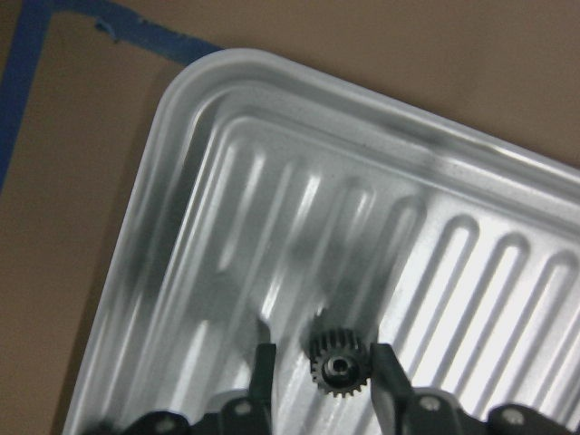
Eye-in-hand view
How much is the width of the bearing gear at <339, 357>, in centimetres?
2.0cm

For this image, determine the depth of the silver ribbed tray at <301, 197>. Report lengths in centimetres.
14.7cm

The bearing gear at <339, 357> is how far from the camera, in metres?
0.147m

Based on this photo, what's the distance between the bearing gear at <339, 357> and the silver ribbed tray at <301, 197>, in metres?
0.058m

